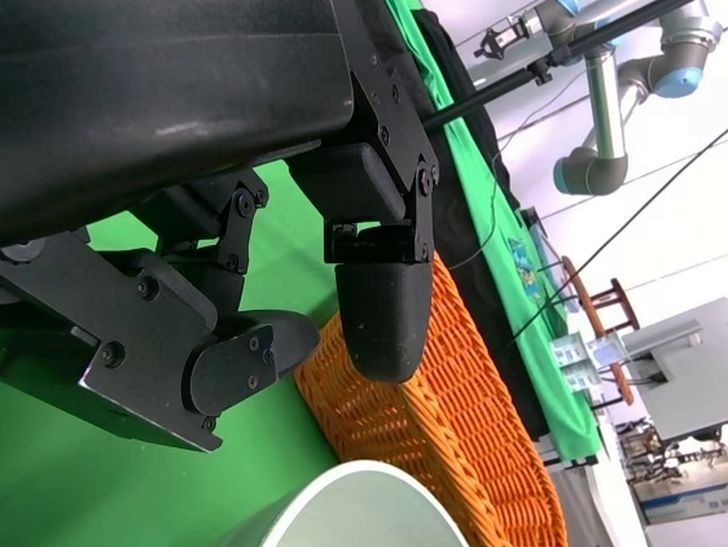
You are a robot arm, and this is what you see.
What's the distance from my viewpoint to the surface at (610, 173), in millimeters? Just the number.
1345

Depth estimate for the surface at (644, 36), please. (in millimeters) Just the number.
1448

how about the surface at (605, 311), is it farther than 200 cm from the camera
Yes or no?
no

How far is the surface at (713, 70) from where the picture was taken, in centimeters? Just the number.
154.2

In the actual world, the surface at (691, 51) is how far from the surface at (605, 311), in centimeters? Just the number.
78.4

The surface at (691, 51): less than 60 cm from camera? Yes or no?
no

